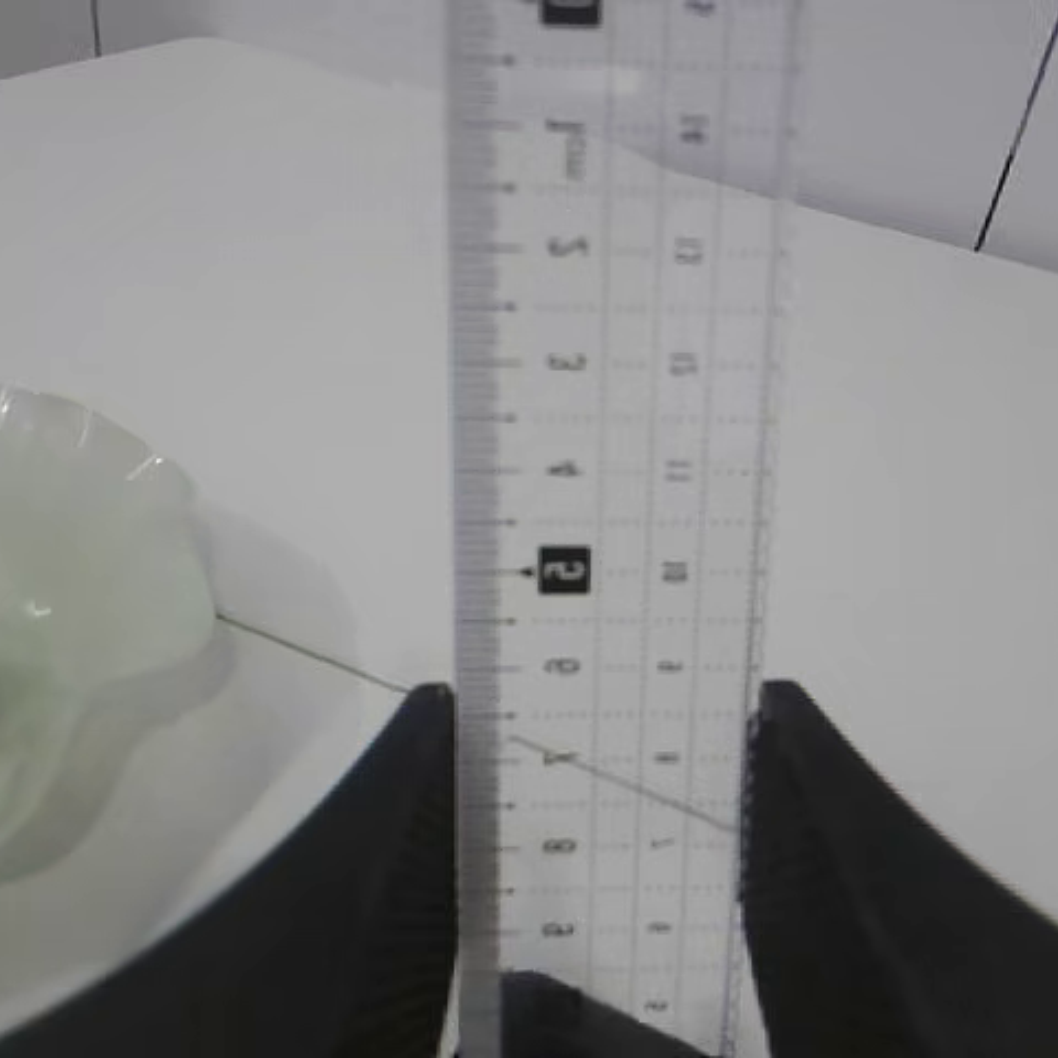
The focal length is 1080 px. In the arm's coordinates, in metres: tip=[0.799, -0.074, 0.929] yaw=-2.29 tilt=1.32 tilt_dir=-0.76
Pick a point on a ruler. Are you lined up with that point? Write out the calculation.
Ruler: pixel (616, 441)
Going straight down, the gripper lands at: (598, 714)
Error right in the picture ≈ -0.002 m
Error up in the picture ≈ 0.007 m
Picture right, in the arm's axes = (cos(yaw), sin(yaw)) = (cos(-2.29), sin(-2.29)) = (-0.659, -0.752)
Picture up, in the arm's axes = (-sin(yaw), cos(yaw)) = (0.752, -0.659)
Move = error right × picture right + error up × picture up = -0.002 × (-0.659, -0.752) + 0.007 × (0.752, -0.659) = (0.007, -0.003) m
Goal = tip + move = (0.799, -0.074) + (0.007, -0.003) = (0.806, -0.077) m
Distance to move = √(0.007² + (-0.003)²) = 0.008 m
Lined up (within 0.02 m)? 0.008 < 0.02, so yes
